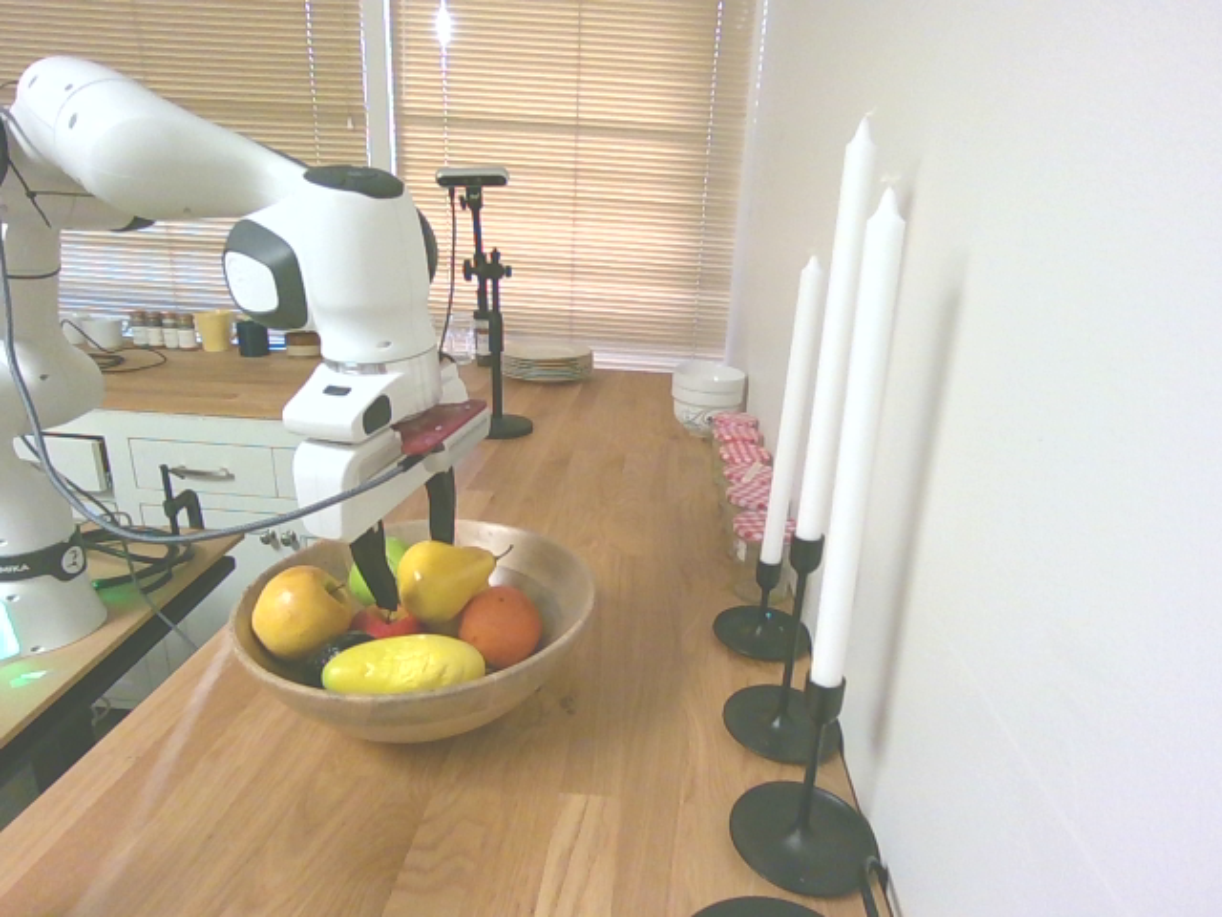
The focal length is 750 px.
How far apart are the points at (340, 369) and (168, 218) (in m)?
0.296
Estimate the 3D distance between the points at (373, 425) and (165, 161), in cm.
33.8
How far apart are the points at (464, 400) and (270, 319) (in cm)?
17.9
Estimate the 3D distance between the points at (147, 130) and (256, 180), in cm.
8.9
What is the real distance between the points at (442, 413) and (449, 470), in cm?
6.1
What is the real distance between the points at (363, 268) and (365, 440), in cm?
12.3
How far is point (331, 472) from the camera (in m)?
0.534
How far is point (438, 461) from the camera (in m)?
0.659
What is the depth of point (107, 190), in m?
0.658
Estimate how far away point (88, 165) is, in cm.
64.6
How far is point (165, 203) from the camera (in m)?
0.676
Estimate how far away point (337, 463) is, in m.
0.533
